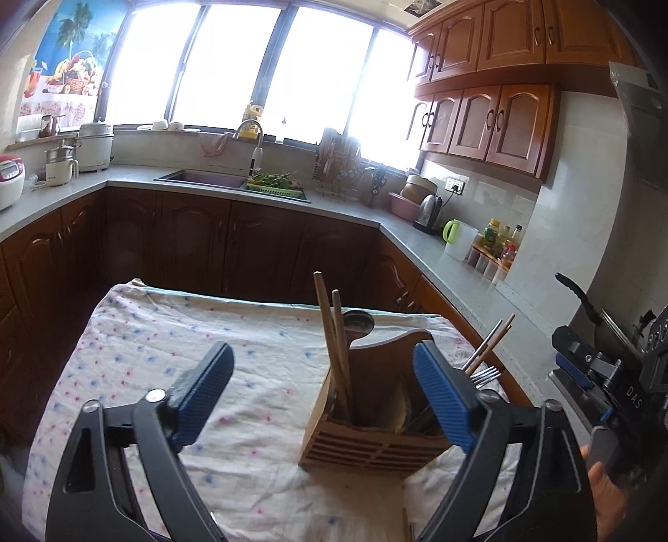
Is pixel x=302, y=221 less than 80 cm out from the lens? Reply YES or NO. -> NO.
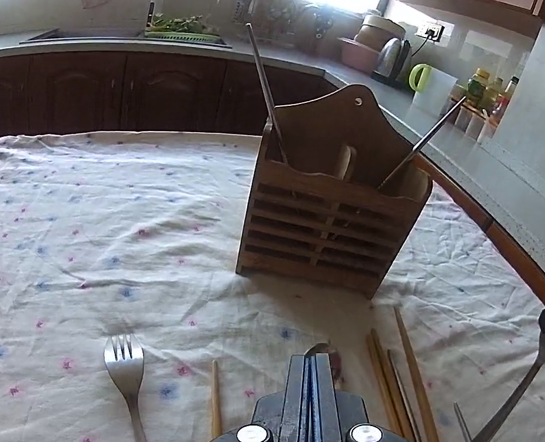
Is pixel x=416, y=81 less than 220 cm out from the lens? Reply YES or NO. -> YES.
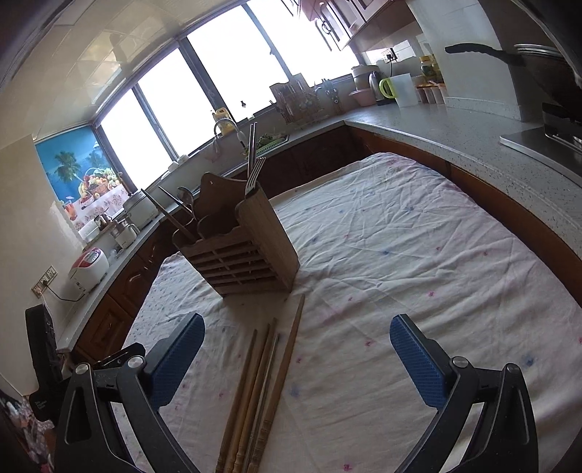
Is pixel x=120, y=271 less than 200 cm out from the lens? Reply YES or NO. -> YES.
